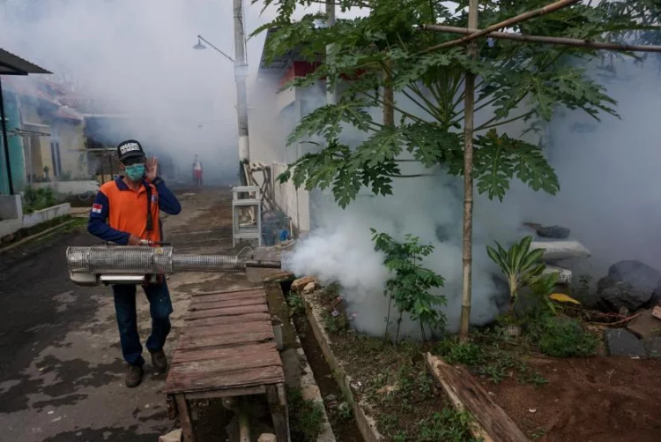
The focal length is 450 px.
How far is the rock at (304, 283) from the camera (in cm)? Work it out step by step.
Edges: (291, 288), (315, 279)
Physical size ≈ 35.1 cm
Apparent size = sqrt((315 - 291)^2 + (288 - 279)^2) = 26 px
Distance = focal length * physical size / apparent size = 450 * 35.1 / 26 = 607.5 cm
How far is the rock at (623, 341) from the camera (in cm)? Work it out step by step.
Edges: (606, 344), (644, 344)
Physical size ≈ 31.7 cm
Apparent size = 644 - 606 = 38 px
Distance = focal length * physical size / apparent size = 450 * 31.7 / 38 = 375.4 cm
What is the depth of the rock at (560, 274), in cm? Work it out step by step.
Edges: (543, 271), (572, 278)
Physical size ≈ 30.4 cm
Apparent size = sqrt((572 - 543)^2 + (278 - 271)^2) = 30 px
Distance = focal length * physical size / apparent size = 450 * 30.4 / 30 = 456.0 cm
